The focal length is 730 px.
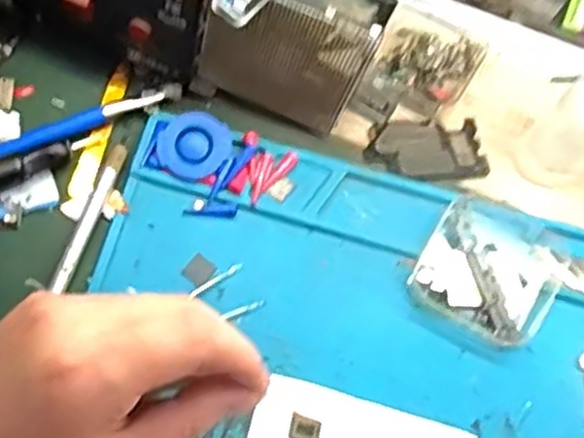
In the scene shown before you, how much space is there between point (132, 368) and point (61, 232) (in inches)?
6.03

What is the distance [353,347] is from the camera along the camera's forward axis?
364mm

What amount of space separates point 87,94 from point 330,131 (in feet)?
0.45

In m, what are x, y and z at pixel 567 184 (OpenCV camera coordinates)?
(0.143, -0.018, 0.428)

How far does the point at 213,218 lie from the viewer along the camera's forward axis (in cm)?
37.7

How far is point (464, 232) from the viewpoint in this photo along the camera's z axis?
0.38 metres

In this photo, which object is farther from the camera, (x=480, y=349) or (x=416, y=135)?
(x=416, y=135)

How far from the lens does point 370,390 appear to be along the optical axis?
1.167 ft

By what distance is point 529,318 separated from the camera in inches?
14.90

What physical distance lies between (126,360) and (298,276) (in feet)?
0.52

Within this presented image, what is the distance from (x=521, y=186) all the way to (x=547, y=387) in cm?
10.8

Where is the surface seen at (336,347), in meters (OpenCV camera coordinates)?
(0.020, 0.063, 0.363)

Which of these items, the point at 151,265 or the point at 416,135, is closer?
the point at 151,265

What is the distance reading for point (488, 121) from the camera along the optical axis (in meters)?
0.43

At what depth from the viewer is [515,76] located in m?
0.45

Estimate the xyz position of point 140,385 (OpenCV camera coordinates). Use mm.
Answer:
(-50, 55, 234)

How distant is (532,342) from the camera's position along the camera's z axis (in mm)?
380

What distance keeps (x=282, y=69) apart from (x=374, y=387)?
0.536 ft

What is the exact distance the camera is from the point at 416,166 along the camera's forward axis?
41.1cm

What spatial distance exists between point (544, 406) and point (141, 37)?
26.5 centimetres
